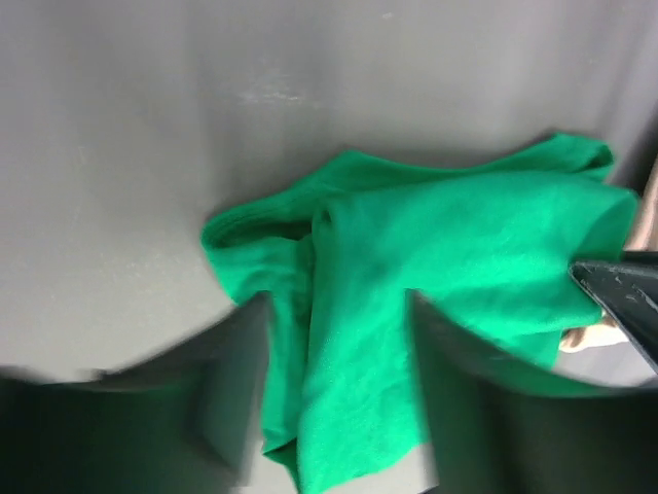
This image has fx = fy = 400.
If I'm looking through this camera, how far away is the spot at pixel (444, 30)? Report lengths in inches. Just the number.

6.6

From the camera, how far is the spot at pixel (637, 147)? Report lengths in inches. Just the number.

10.8

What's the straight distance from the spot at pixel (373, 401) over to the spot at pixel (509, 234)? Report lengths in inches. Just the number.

4.4

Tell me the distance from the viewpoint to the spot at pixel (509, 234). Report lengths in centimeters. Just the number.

20.5

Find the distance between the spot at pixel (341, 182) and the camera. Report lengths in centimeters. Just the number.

17.9

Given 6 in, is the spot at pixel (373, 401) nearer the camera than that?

no

